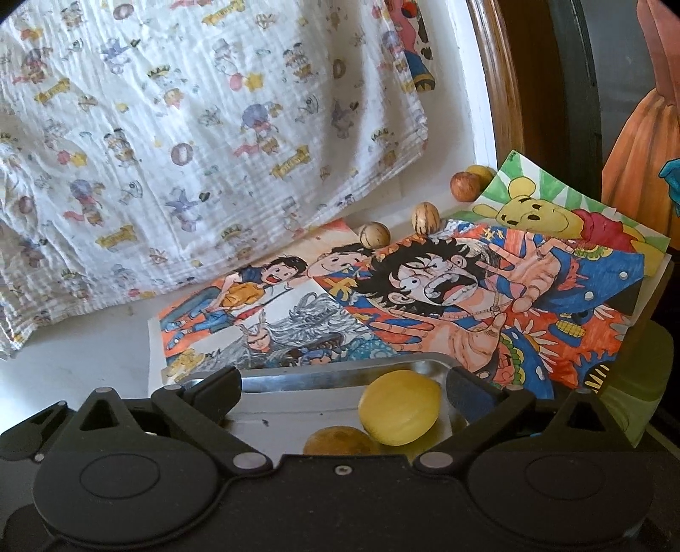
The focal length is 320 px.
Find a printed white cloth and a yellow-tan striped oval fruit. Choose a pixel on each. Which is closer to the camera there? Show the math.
Printed white cloth: at (175, 140), depth ~ 38.5 cm
Yellow-tan striped oval fruit: at (426, 219), depth ~ 49.7 cm
Depths: 38.5 < 49.7
Closer: printed white cloth
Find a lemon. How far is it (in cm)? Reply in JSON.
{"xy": [400, 405], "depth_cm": 21.1}
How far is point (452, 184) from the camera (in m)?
0.596
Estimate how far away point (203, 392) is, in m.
0.094
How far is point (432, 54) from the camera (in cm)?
50.4
